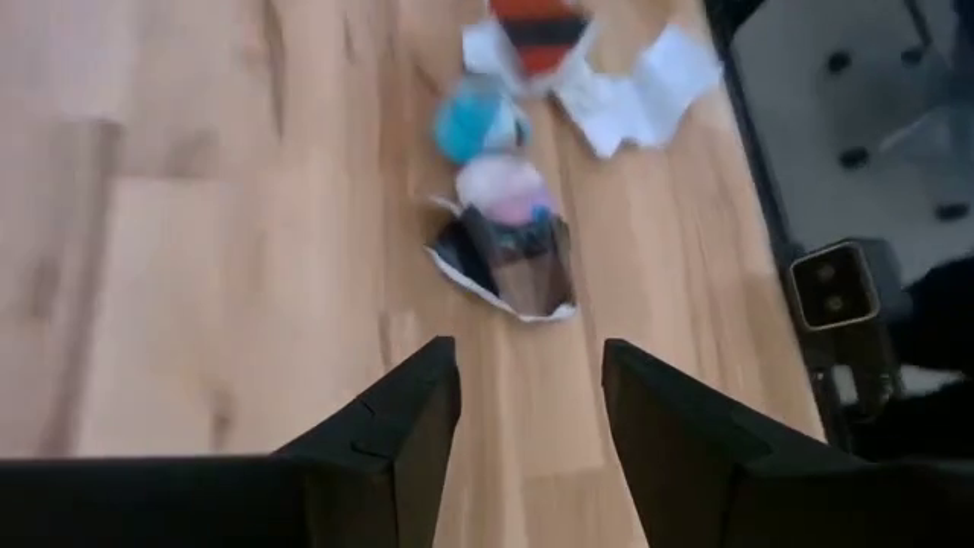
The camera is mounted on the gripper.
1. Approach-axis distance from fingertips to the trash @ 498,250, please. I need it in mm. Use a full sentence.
Looking down the gripper's axis, the fingertips are behind the trash @ 498,250 by 129 millimeters.
